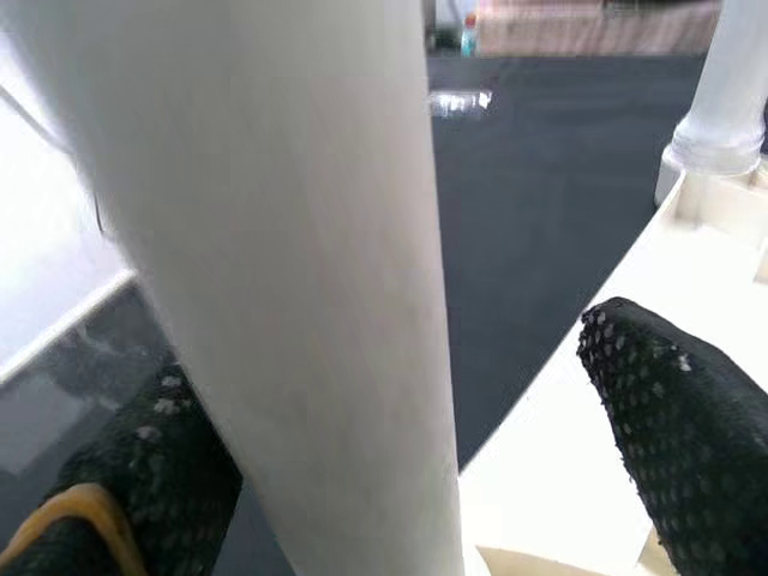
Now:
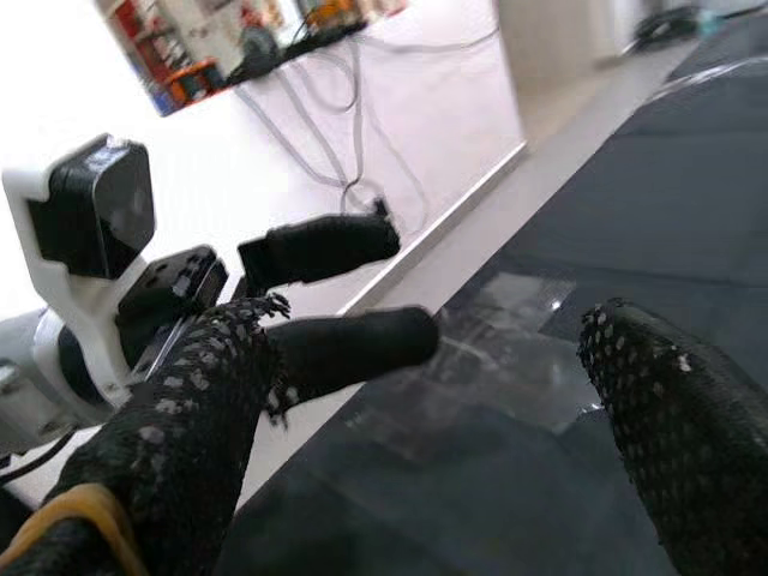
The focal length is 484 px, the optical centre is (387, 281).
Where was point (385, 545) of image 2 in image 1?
out of view
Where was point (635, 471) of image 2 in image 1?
on the gripper
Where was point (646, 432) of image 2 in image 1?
on the gripper
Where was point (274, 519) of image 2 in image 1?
out of view
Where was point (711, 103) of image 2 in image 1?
hidden
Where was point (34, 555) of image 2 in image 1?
on the gripper
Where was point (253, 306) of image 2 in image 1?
on the gripper
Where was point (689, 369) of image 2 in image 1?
on the gripper
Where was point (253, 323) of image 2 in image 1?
on the gripper
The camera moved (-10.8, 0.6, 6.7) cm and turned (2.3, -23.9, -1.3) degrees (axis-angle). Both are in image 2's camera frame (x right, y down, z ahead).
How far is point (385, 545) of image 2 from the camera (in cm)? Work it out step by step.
Same point in image 1: out of view, so can't triangulate
Depth by eye ≈ 18.1 cm
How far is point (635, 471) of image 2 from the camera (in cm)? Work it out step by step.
Same point in image 1: it moves with the camera, so can't triangulate
Depth by eye ≈ 7.6 cm
